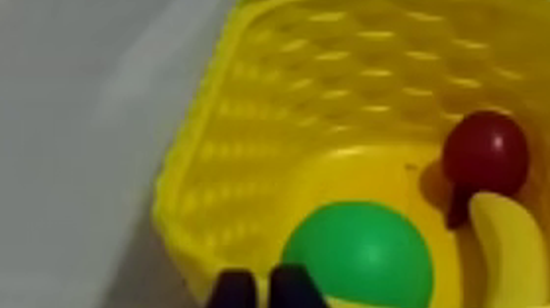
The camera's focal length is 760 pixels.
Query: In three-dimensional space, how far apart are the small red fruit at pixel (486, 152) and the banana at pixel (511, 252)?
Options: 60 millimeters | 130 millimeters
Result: 60 millimeters
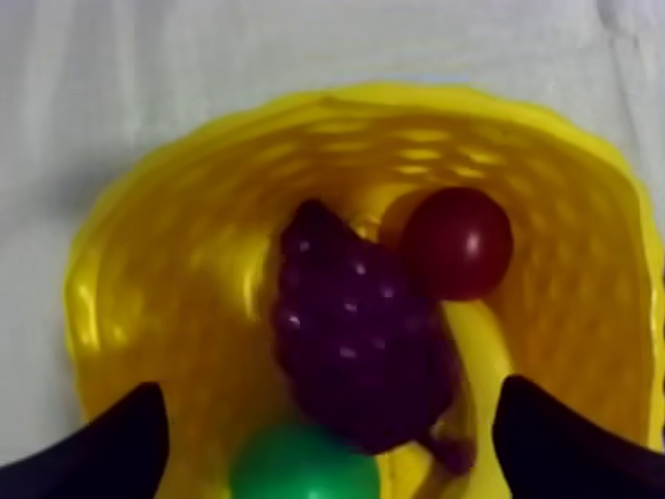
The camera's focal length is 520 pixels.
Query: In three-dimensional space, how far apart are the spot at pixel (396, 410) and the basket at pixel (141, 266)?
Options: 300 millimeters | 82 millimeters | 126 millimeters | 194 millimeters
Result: 126 millimeters
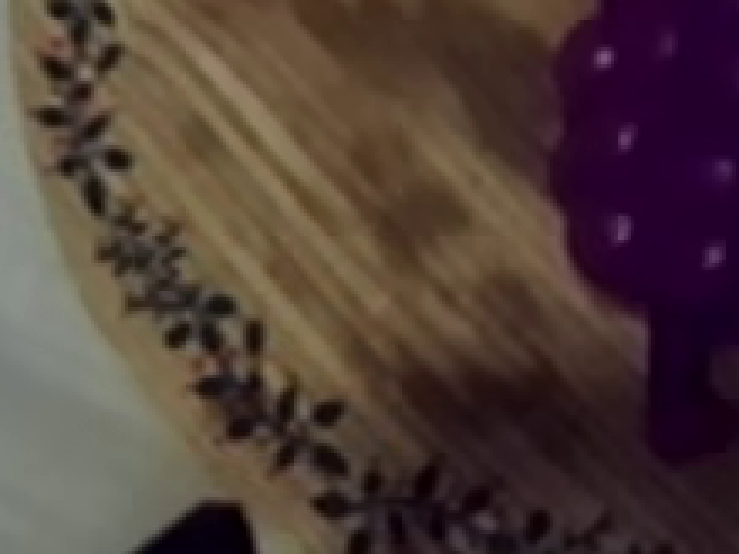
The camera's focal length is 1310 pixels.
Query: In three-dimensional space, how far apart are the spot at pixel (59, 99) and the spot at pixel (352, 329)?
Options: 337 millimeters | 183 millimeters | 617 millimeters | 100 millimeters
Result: 100 millimeters
